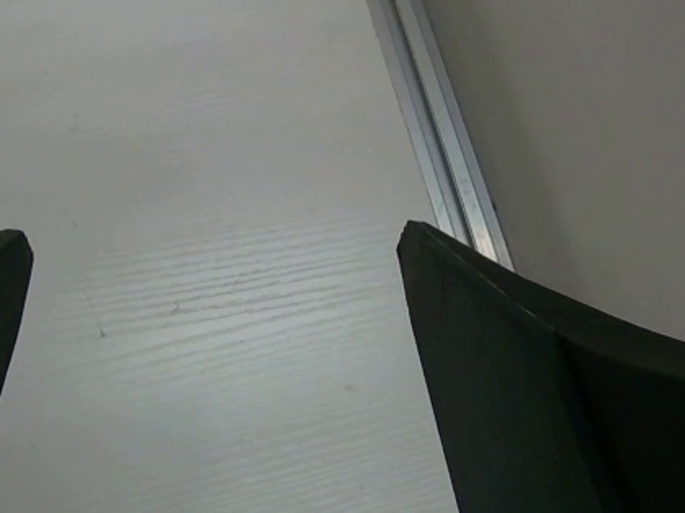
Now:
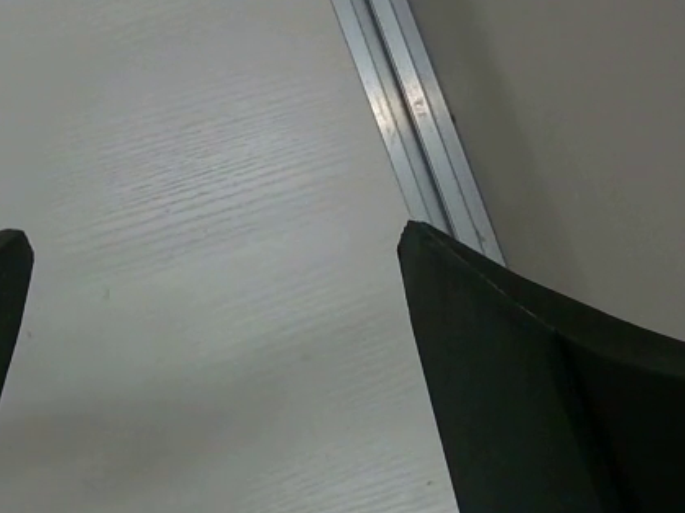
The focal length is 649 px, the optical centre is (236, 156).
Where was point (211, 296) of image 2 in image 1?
[270, 318]
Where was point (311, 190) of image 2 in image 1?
[366, 239]
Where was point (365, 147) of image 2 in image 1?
[415, 209]
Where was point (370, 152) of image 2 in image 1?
[419, 214]
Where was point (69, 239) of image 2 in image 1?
[153, 252]
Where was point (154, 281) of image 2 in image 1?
[221, 298]
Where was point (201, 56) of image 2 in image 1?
[283, 119]
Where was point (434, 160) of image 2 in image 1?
[475, 230]
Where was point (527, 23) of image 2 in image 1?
[559, 114]
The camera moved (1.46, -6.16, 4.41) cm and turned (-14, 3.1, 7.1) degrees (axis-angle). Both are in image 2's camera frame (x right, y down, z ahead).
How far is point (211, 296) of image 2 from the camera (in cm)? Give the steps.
Same point in image 1: (270, 318)
Lens distortion: small
Corrected for the turn = (270, 318) rotated by (14, -3.1, -7.1) degrees = (244, 153)
Parallax in y = 153 − 296 = -143 px
Pixels from centre = 153 − 156 = -3 px
Depth = (focal length × move down − pixels from centre × move ahead) ÷ parallax = (649 × (-6.16) − (-3) × 4.41) ÷ (-143) = (-3997.84 − (-13.23)) ÷ (-143) = -3984.61 ÷ (-143) = 27.9 cm
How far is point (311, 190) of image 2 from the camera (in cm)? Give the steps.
Same point in image 1: (366, 239)
Lens distortion: small
Corrected for the turn = (366, 239) rotated by (14, -3.1, -7.1) degrees = (329, 65)
Parallax in y = 65 − 190 = -125 px
Pixels from centre = 65 − 156 = -91 px
Depth = (focal length × move down − pixels from centre × move ahead) ÷ parallax = (649 × (-6.16) − (-91) × 4.41) ÷ (-125) = (-3997.84 − (-401.31)) ÷ (-125) = -3596.53 ÷ (-125) = 28.8 cm
